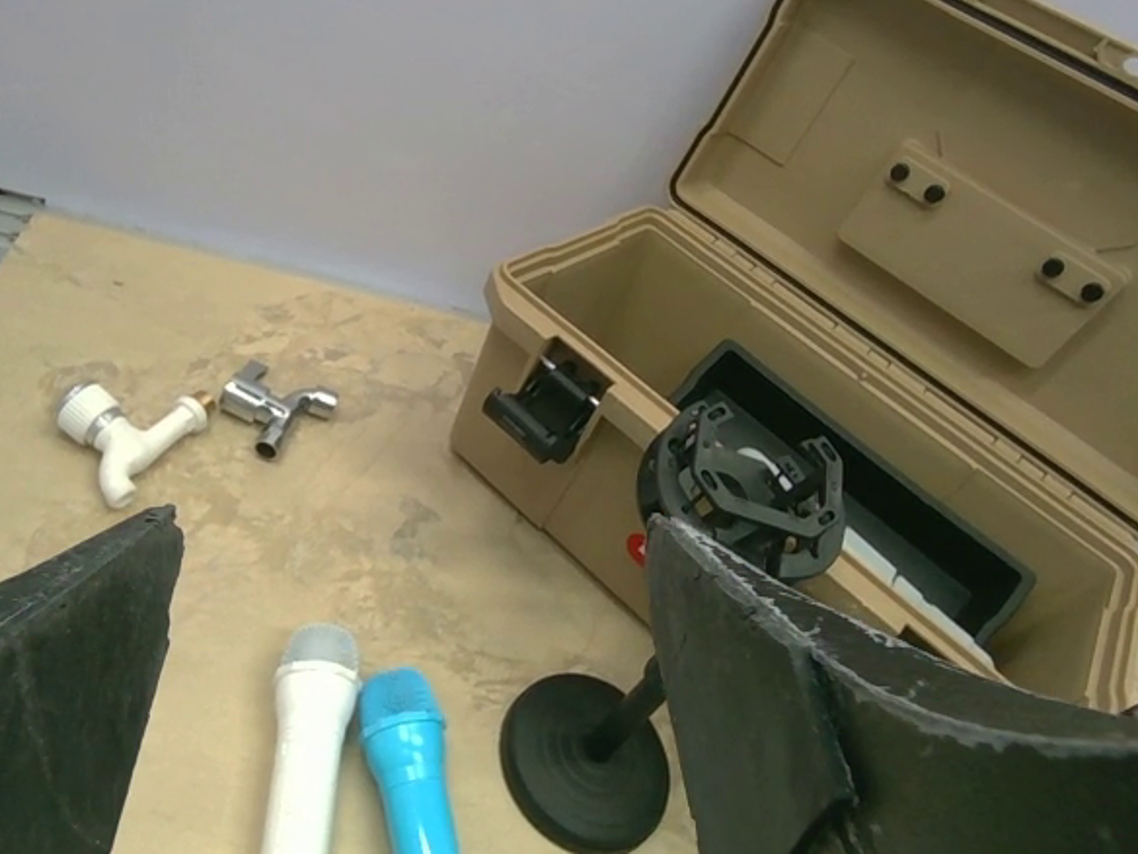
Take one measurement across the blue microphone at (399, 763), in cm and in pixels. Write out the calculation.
Actual size: about 4.0 cm
Edge pixels: (369, 767), (442, 759)
Size in the image = sqrt((442 - 369)^2 + (767 - 759)^2) = 73 px
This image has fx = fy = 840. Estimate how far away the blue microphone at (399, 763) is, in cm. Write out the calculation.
Distance from the camera = focal length * actual size / size in the image = 840 * 4.0 / 73 = 46.0 cm
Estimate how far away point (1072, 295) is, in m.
0.57
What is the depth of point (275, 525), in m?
0.57
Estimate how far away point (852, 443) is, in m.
0.64
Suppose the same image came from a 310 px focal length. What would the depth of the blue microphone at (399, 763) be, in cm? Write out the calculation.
Distance from the camera = focal length * actual size / size in the image = 310 * 4.0 / 73 = 17.0 cm
